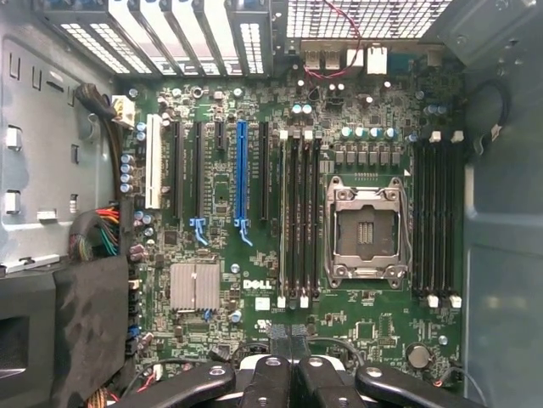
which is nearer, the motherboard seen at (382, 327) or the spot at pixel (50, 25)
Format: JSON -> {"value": "spot at pixel (50, 25)"}
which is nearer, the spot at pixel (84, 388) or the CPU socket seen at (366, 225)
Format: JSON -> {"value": "spot at pixel (84, 388)"}
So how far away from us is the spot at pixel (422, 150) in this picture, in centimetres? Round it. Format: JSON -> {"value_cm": 31}
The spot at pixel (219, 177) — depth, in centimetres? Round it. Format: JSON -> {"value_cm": 32}
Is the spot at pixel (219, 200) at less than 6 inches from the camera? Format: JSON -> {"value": false}
